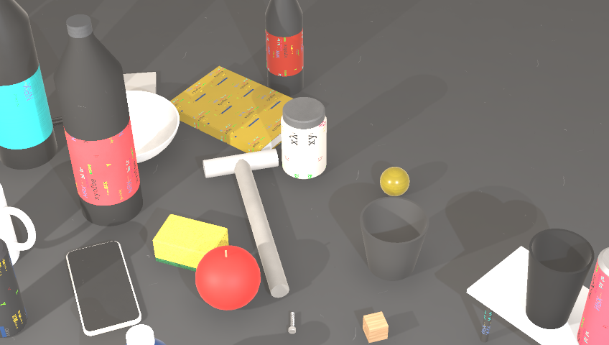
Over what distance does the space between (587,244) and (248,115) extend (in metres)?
0.629

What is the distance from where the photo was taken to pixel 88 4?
183.5cm

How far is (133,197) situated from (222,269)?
22.8 cm

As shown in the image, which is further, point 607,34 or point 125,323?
point 607,34

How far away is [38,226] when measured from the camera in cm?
138.4

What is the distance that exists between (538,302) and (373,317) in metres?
0.213

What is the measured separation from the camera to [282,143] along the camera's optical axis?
1.433 m

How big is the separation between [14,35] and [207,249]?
0.396 metres

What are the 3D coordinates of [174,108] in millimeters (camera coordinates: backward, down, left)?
(-1516, -98, 200)

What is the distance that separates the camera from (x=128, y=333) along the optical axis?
1069mm

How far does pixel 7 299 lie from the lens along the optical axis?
3.911ft

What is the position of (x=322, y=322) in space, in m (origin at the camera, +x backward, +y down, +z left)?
(-1.248, 0.191, -0.023)

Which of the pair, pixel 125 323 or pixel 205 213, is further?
pixel 205 213

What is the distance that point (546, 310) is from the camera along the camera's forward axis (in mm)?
1111

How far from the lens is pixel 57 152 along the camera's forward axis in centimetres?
150.9

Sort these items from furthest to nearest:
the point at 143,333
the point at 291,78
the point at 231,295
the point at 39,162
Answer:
1. the point at 291,78
2. the point at 39,162
3. the point at 231,295
4. the point at 143,333

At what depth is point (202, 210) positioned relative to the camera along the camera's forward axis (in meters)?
1.406
